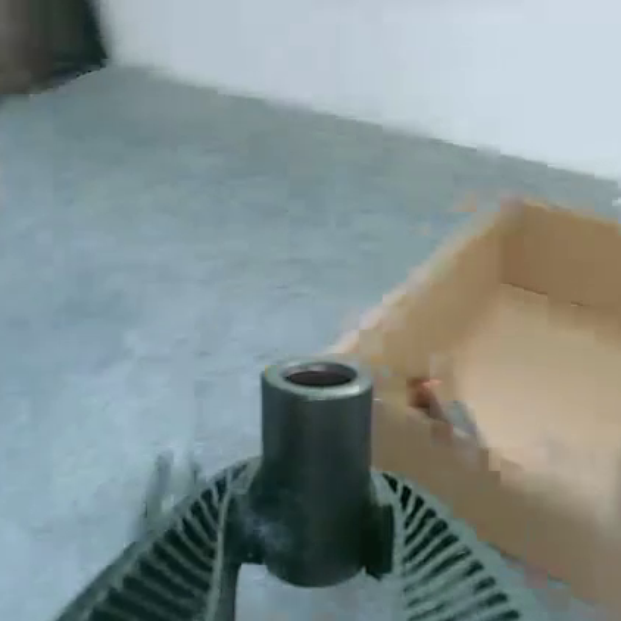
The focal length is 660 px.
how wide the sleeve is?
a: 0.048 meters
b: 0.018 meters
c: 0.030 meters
b: 0.018 meters
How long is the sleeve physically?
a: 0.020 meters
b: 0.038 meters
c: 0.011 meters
b: 0.038 meters
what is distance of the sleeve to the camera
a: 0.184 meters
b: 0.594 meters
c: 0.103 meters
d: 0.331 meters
c: 0.103 meters
